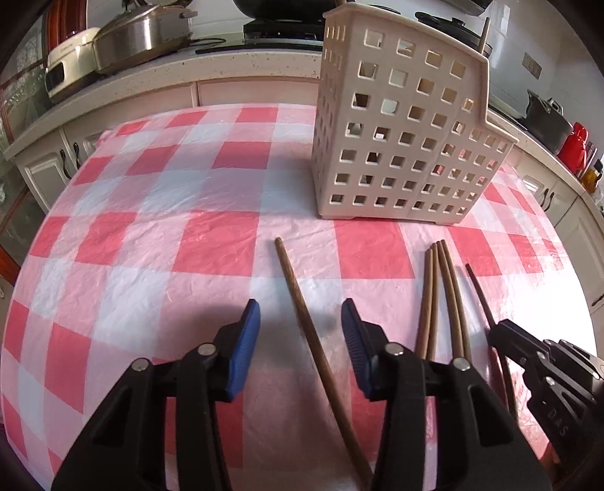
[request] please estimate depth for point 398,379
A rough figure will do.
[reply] ~61 millimeters
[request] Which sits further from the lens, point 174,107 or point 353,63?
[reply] point 174,107
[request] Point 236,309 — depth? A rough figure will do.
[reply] ~128 millimeters
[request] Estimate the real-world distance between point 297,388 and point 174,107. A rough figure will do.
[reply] ~429 millimeters
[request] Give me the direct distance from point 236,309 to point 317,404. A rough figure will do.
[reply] ~70 millimeters
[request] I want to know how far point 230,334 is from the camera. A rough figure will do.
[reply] ~88 millimeters
